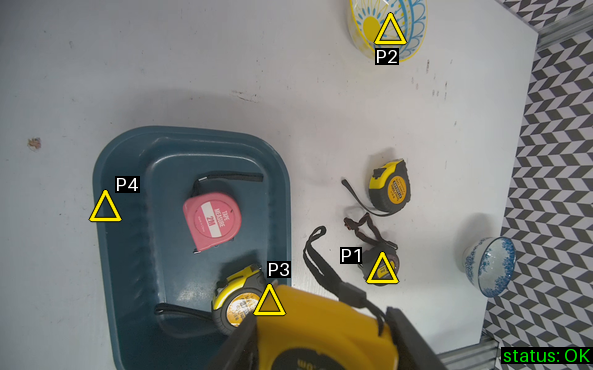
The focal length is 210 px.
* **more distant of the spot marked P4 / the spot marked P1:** The spot marked P1
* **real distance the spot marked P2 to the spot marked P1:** 35 cm
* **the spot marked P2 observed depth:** 32 cm
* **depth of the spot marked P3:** 9 cm
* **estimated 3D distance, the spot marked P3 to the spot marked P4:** 19 cm
